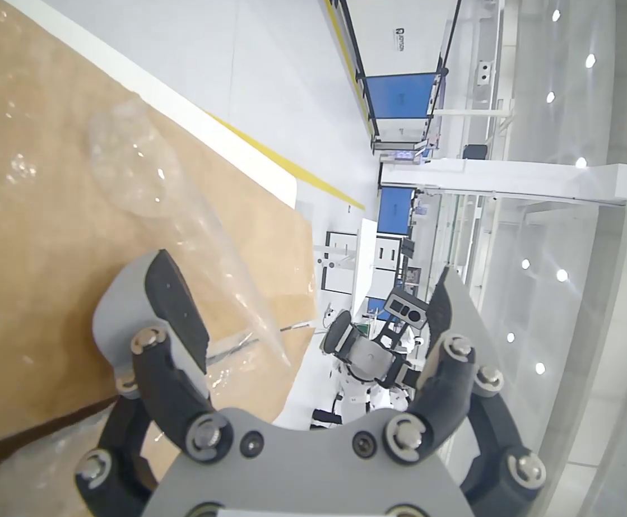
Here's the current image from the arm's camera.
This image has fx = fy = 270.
Tell me the distance from the viewpoint to point (506, 279). I need it in m. Round it. Answer in a sentence.
From the viewpoint of this photo, point (506, 279) is 5.9 m away.
How far does the camera sit from point (520, 213), in m? Round it. Answer in a sentence.
Point (520, 213) has a depth from the camera of 5.7 m.
Checking: how far is point (328, 56) from my camera right now, in m? Round it. Answer in a sentence.
Relative to the camera, point (328, 56) sits at a depth of 2.4 m.
Say the depth of point (312, 135). I need it in m. Round it. Answer in a sentence.
The estimated depth of point (312, 135) from the camera is 2.4 m.
In three-dimensional space, how far apart are point (520, 213) and point (19, 128), in m? Round it. Answer in a sentence.
From point (520, 213) to point (19, 128) it is 7.3 m.
Estimate how far from the lens point (284, 58) is. I need it in m. Round it. Answer in a sentence.
From the viewpoint of this photo, point (284, 58) is 1.7 m away.
